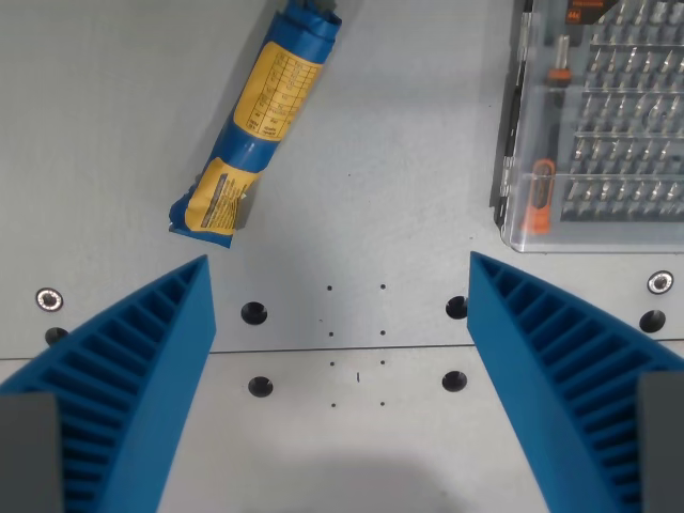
Question: distance from camera to the blue bag near (262,122) in cm?
Answer: 35.4 cm

Question: Does the point at (343,333) lie beyond 60 cm of the camera?
Answer: No

Question: Camera distance of the grey table near (406,182) in cm?
Answer: 40.8 cm

Question: I'd like the distance from the camera to the point at (638,76). Answer in cm.
Answer: 36.8 cm

Question: Let me know the depth of the point at (164,229). Answer in cm.
Answer: 41.9 cm

Question: distance camera the point at (632,211)
Answer in cm.
Answer: 40.3 cm

Question: Quick one: depth of the point at (67,94) in cm?
Answer: 37.9 cm

